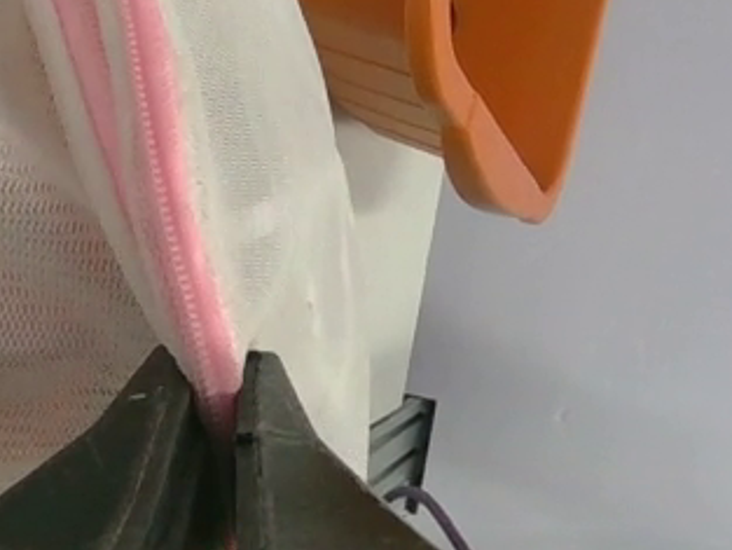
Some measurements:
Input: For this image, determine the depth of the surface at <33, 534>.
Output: I'd say 77 mm.
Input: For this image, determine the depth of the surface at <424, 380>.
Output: I'd say 806 mm.
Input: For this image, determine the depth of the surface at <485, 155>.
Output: I'd say 383 mm.
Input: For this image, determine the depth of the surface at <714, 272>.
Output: I'd say 724 mm.
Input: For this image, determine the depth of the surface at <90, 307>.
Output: I'd say 133 mm.
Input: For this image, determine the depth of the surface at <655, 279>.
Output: I'd say 737 mm.
